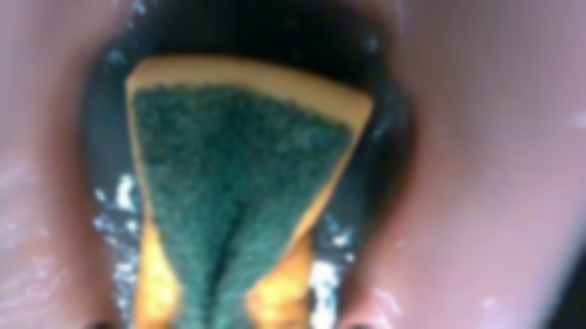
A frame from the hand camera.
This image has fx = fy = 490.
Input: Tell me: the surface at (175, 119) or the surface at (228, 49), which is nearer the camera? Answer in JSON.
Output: {"estimate": "surface at (175, 119)"}
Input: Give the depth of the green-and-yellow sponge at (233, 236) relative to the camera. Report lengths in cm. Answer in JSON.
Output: {"estimate_cm": 10.0}
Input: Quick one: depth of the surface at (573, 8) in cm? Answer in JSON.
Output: {"estimate_cm": 11.7}
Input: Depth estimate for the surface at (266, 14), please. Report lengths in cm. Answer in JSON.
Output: {"estimate_cm": 11.3}
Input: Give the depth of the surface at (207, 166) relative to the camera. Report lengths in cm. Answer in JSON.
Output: {"estimate_cm": 9.5}
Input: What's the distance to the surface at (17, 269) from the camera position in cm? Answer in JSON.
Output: {"estimate_cm": 12.9}
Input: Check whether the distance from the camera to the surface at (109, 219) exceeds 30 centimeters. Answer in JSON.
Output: {"estimate": false}
